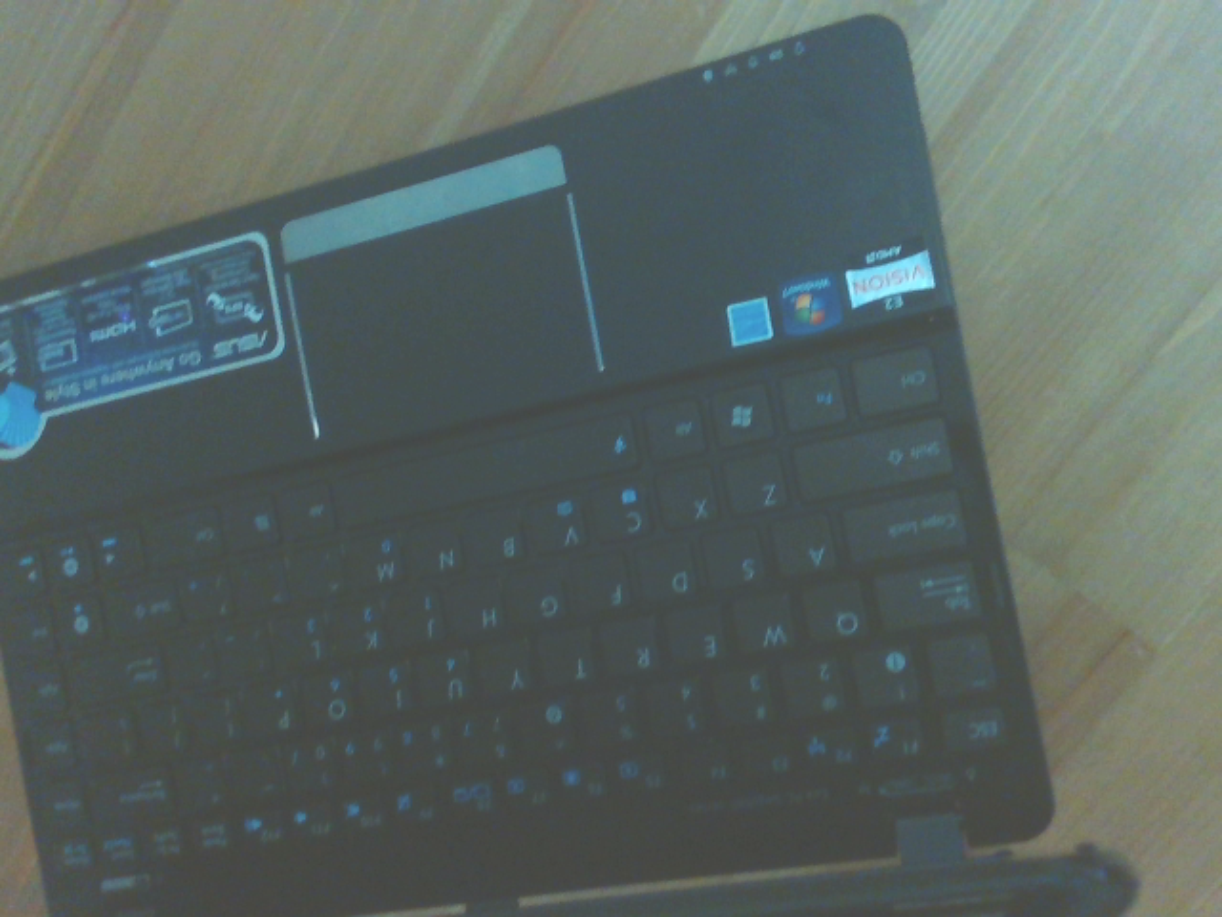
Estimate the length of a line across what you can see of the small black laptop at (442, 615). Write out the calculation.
Physical size ≈ 29.4 cm
Opposite edges: (19, 732), (983, 467)
Apparent size = √((983 − 19)² + (732 − 467)²) = 1000 px
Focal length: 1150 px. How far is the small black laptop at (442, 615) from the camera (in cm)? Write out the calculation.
Depth = focal length × physical size ÷ apparent size = 1150 × 29.4 ÷ 1000 = 33.8 cm
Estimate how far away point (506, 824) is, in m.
0.32
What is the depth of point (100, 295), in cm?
34.6
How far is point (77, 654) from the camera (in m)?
0.35
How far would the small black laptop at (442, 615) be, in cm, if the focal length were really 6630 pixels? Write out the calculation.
Depth = focal length × physical size ÷ apparent size = 6630 × 29.4 ÷ 1000 = 194.9 cm
